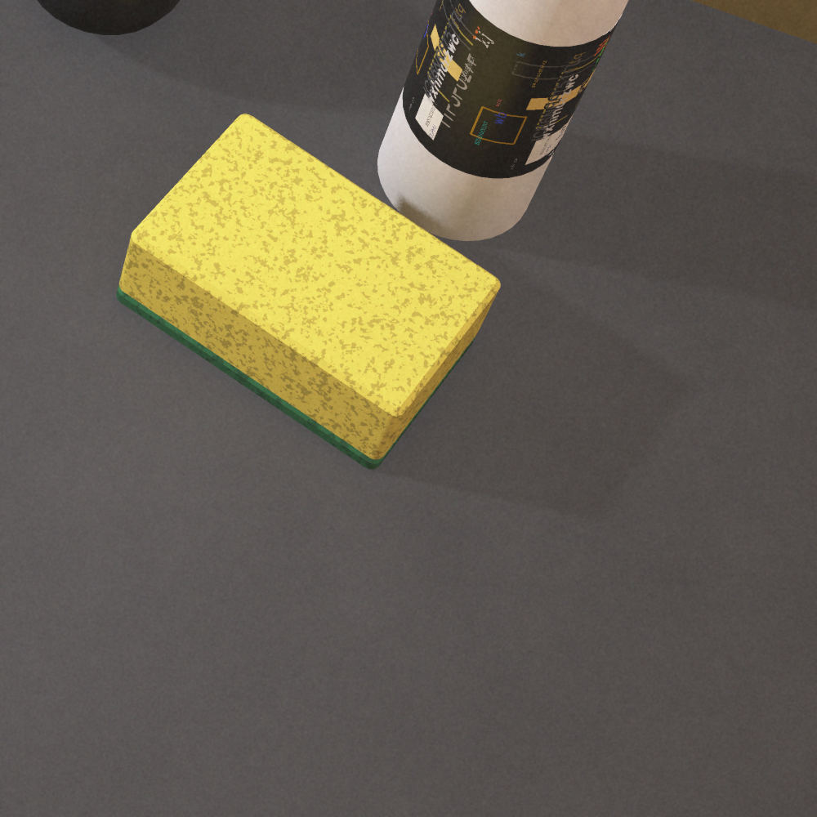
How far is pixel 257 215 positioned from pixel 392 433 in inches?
3.51

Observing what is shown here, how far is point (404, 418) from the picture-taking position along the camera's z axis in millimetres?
818

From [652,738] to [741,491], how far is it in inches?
4.24

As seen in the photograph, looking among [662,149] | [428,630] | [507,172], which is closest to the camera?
[428,630]

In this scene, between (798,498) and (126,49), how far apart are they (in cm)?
29.9

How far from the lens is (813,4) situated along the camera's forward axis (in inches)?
38.30

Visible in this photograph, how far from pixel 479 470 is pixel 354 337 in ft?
0.233

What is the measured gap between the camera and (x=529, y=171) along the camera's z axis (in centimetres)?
86.7

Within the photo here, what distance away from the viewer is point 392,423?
808mm

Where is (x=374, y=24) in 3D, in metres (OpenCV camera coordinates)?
(-0.013, -0.150, 0.939)

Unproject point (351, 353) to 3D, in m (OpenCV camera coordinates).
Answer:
(-0.019, -0.019, 0.810)

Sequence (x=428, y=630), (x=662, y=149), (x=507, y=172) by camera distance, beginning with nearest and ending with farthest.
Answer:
(x=428, y=630) → (x=507, y=172) → (x=662, y=149)

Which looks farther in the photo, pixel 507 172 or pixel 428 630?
pixel 507 172

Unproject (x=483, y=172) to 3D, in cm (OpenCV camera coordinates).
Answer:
(2.7, -8.4, 85.9)

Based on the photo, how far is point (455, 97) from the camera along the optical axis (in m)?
0.834

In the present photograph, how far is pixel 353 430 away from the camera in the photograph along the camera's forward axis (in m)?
0.822

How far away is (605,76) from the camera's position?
95.4 cm

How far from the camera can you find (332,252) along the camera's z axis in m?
0.829

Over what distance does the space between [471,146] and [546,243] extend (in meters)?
0.070

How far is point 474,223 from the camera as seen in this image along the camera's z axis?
886 millimetres

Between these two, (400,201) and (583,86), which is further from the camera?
(400,201)

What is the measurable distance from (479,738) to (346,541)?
3.21 inches
